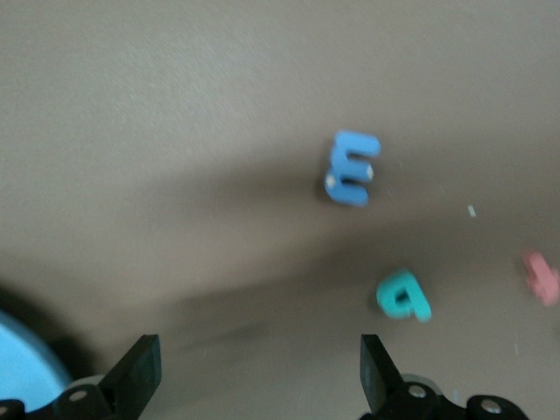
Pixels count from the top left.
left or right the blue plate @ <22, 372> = Left.
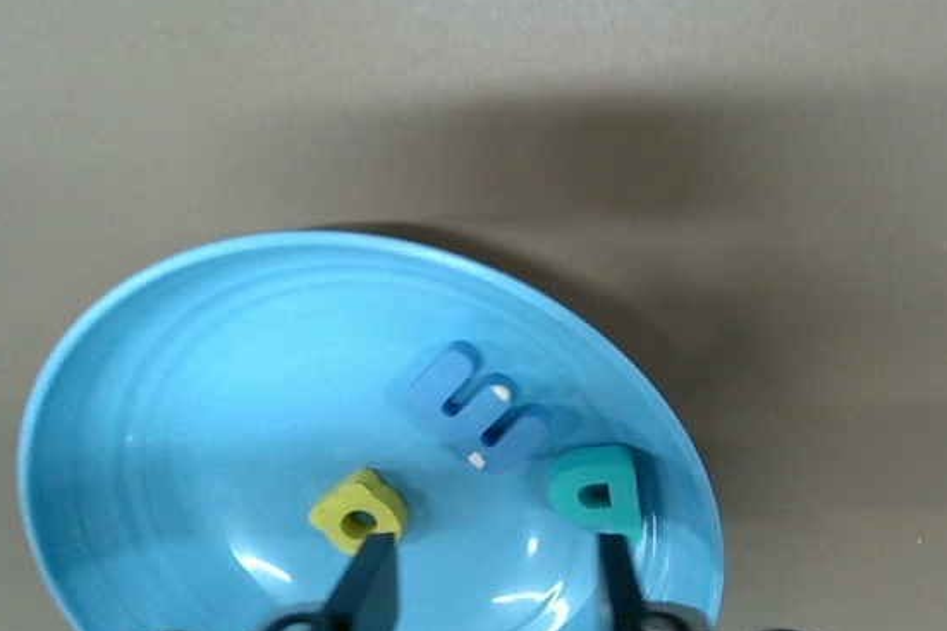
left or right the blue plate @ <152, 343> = Left.
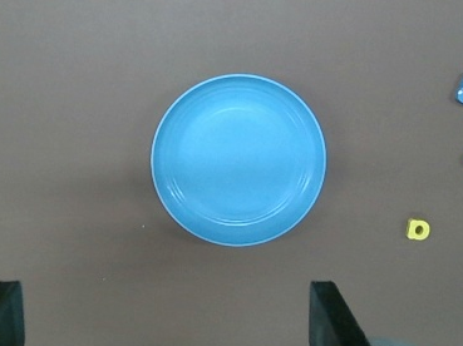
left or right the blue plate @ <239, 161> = Right.
